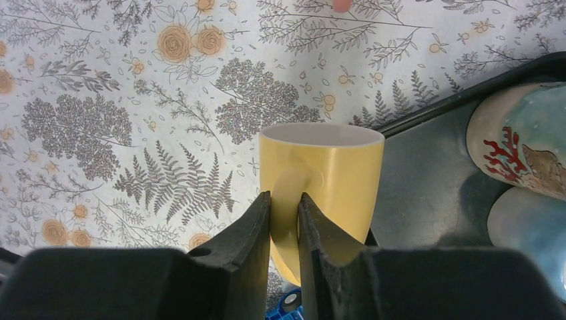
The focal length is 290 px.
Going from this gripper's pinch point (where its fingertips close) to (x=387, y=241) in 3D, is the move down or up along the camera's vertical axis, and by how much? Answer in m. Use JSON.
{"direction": "down", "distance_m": 0.065}

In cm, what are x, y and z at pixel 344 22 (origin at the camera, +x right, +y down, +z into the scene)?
(5.7, -13.7, 28.0)

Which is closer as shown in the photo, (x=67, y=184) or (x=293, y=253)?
(x=293, y=253)

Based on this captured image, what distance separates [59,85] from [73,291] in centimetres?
41.7

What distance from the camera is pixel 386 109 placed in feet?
0.94

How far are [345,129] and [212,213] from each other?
7.85 inches

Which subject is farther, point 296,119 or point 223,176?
point 223,176

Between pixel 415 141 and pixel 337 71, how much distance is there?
0.342 ft

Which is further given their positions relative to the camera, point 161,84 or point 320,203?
point 161,84

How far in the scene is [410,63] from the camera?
27.6cm

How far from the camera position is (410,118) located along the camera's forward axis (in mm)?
264

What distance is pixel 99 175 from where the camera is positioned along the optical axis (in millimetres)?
358

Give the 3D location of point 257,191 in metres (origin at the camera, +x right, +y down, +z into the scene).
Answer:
(-0.031, 0.031, 0.325)

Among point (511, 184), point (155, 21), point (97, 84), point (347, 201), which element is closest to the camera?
point (347, 201)

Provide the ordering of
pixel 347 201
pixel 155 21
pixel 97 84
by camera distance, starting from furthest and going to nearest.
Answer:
pixel 97 84 → pixel 155 21 → pixel 347 201

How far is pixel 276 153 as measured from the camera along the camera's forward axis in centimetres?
16.8

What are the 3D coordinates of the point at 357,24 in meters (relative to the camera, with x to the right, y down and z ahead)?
(0.069, -0.135, 0.278)

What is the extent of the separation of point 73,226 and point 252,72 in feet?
1.03

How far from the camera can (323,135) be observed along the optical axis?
0.702 feet

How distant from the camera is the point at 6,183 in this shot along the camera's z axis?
385mm

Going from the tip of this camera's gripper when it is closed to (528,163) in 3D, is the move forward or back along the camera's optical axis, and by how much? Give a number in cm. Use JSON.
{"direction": "forward", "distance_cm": 4.9}

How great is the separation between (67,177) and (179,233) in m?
0.17

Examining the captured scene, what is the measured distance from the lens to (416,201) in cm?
29.7

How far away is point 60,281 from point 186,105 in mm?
313

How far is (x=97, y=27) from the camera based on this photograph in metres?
0.32

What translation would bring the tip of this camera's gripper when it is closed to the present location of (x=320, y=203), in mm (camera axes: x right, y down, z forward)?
(20, 4, 11)

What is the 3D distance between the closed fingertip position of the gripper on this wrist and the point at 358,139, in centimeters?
8.0
